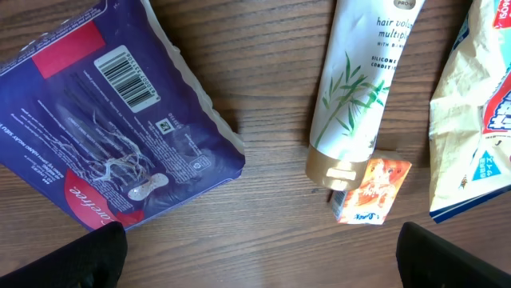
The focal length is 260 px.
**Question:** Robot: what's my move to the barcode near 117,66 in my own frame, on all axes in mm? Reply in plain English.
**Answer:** Roughly 70 millimeters to the left, 50 millimeters up and 65 millimeters forward.

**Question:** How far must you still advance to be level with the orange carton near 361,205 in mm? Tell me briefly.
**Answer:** About 125 millimeters along the axis.

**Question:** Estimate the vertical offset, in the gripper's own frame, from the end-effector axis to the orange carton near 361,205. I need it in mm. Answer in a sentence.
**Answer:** The up/down move of the end effector in its own frame that lines it up with the orange carton near 361,205 is 88 millimeters down.

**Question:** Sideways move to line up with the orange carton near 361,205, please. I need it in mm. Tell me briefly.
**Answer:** Maybe 100 millimeters to the right.

